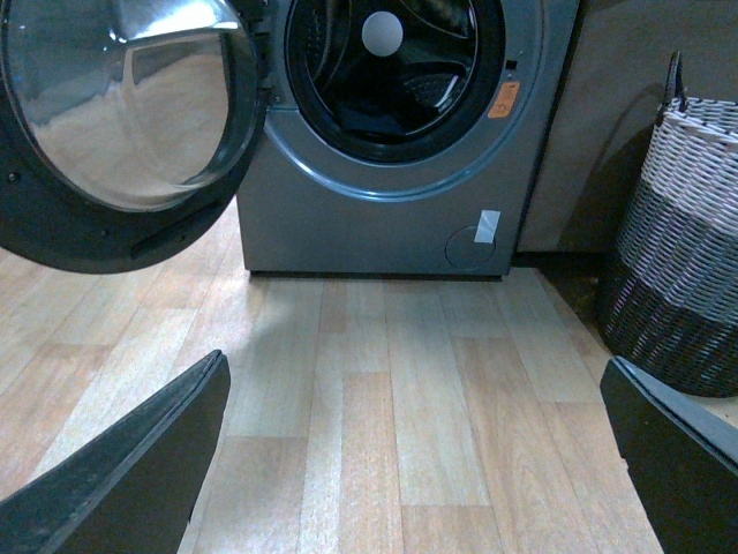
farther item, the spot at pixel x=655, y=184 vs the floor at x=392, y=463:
spot at pixel x=655, y=184
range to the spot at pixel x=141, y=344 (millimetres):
864
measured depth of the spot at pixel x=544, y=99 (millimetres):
855
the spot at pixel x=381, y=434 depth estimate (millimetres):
734
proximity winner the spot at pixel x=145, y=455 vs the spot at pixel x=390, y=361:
spot at pixel x=145, y=455
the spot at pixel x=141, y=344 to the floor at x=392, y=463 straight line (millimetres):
520
